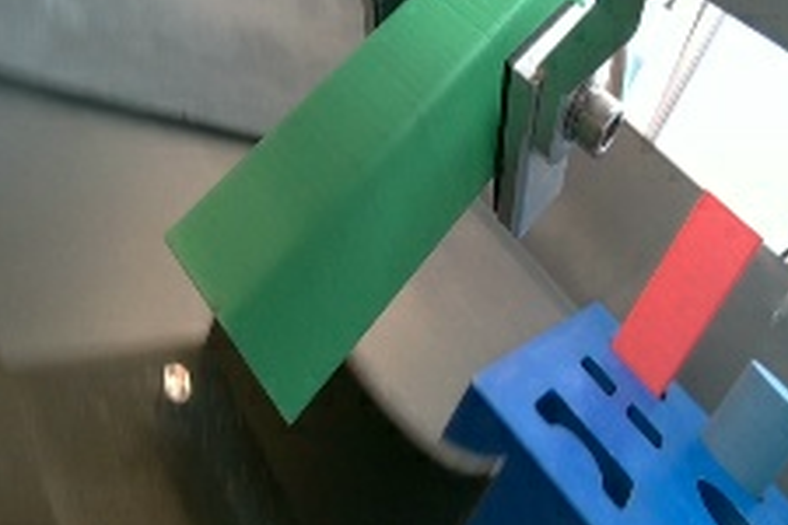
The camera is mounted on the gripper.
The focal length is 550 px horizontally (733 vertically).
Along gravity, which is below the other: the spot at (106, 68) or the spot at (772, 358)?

The spot at (106, 68)

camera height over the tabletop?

0.143 meters

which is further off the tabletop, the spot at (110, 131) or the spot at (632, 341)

The spot at (632, 341)

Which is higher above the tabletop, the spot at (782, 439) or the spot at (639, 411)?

The spot at (782, 439)

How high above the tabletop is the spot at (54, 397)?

0.000 meters

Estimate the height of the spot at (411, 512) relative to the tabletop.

0.039 meters

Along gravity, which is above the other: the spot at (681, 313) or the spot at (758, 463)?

The spot at (681, 313)

